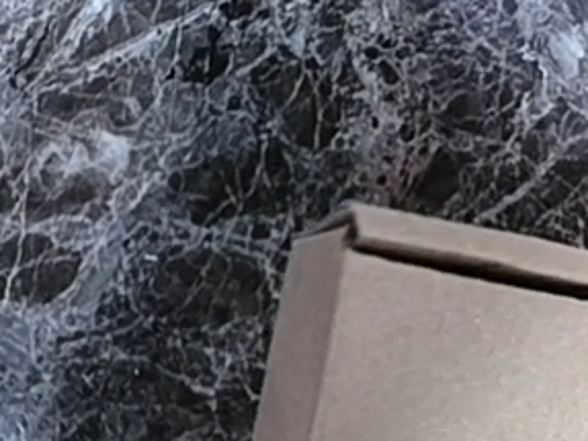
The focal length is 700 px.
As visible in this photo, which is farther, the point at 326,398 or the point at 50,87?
the point at 50,87

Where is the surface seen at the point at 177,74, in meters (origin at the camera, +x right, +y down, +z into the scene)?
(-0.025, -0.031, 0.145)

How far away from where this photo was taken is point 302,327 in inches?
4.35

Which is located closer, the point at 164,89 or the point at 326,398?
the point at 326,398

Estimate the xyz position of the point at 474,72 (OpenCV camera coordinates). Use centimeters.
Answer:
(4.1, -3.4, 15.6)

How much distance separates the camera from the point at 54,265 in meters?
0.14

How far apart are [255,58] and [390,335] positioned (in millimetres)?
77

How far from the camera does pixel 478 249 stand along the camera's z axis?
0.10m

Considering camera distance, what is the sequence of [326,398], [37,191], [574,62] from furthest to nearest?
[574,62], [37,191], [326,398]

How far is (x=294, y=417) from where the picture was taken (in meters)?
0.10

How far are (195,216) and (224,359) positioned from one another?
3.0 cm

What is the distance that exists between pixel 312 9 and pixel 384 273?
7.8 centimetres

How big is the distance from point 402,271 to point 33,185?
0.08 metres

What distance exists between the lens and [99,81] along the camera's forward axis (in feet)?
0.47

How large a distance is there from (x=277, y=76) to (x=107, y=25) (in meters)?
0.04

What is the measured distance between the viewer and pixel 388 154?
0.495 ft

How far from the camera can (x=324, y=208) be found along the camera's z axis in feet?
0.48

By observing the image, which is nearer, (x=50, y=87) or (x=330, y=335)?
(x=330, y=335)

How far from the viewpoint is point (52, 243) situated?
0.456 ft

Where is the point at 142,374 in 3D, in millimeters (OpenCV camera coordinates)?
(-31, 31, 139)

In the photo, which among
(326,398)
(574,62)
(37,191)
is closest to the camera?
(326,398)

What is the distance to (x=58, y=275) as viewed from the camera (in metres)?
0.14

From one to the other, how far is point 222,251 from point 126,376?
0.03 metres
